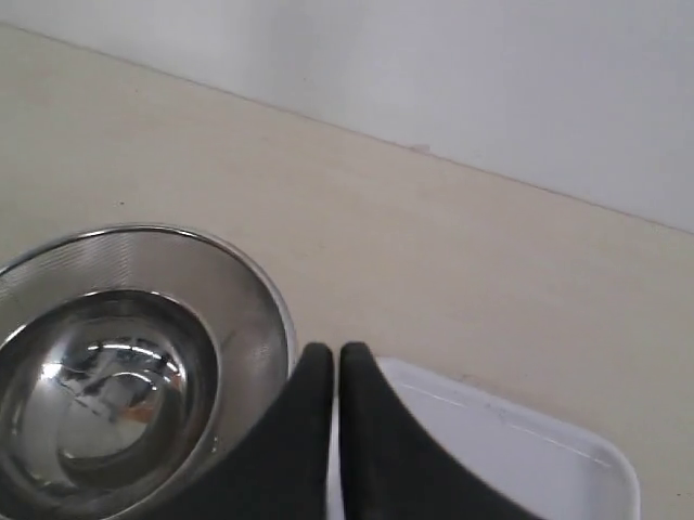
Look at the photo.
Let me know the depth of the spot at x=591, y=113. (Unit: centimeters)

The spot at x=591, y=113 sits about 43.3 centimeters away.

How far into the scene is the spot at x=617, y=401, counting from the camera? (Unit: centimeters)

Looks like 37.8 centimeters.

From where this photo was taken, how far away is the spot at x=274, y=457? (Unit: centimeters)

7.2 centimeters or so.

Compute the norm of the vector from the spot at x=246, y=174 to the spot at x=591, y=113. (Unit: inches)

Around 12.0 inches, point to point.

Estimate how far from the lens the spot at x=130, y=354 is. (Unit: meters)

0.333 meters.

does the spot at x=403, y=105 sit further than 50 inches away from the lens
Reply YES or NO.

NO

